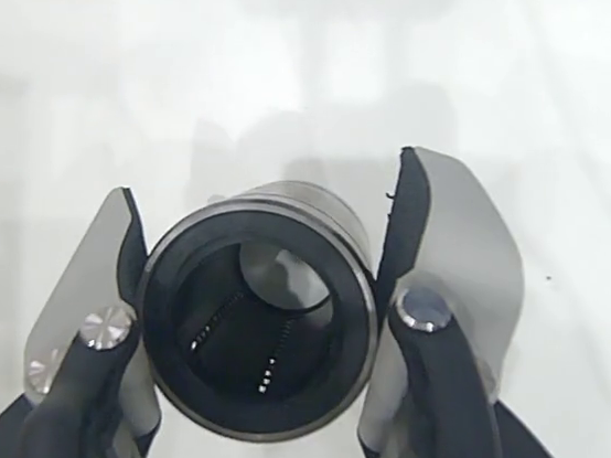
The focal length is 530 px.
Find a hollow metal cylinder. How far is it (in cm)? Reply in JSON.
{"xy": [254, 405], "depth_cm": 10.5}
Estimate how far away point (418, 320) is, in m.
0.083
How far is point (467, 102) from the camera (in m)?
0.161
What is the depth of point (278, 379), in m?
0.111
